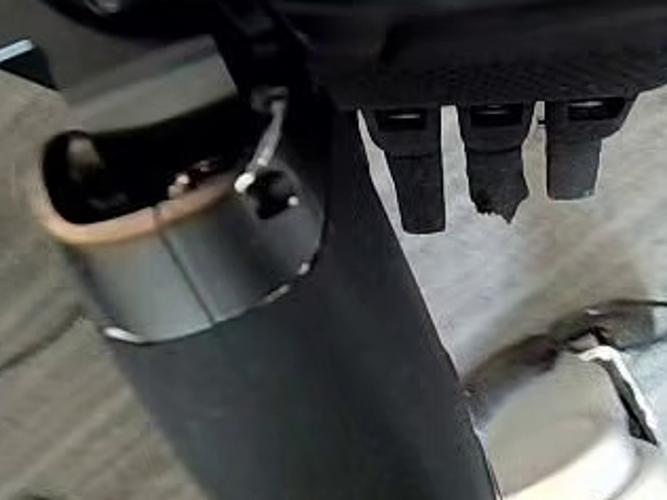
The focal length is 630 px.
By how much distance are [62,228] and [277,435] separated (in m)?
0.03

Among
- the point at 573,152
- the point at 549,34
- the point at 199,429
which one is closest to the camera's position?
the point at 549,34

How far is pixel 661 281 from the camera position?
54.8 centimetres

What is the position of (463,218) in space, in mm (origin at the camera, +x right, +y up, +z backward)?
(128, 31, -605)

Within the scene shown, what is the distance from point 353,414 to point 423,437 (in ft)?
0.05

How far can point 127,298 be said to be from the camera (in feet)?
0.23

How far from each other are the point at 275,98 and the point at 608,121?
8.2 cm

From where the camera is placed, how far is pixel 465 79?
6.7 centimetres

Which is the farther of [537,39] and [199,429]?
[199,429]

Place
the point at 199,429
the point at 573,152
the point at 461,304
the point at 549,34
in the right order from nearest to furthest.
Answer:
the point at 549,34, the point at 199,429, the point at 573,152, the point at 461,304

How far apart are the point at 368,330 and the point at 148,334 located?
0.02 meters

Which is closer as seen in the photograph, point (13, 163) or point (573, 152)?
point (573, 152)

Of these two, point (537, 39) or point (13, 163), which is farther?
point (13, 163)

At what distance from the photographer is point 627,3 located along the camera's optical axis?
0.05 meters

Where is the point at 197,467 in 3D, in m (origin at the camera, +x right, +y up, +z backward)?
(-0.017, -0.028, -0.082)

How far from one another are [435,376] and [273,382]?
2.8 centimetres

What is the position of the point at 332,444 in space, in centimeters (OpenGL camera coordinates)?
(0.0, -2.4, -7.7)

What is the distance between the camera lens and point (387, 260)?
8.1cm

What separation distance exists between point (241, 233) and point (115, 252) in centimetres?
1.3

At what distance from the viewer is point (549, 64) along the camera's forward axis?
62mm

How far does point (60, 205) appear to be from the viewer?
0.07m

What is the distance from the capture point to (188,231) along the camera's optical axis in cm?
6.5

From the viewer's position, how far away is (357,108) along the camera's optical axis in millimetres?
76
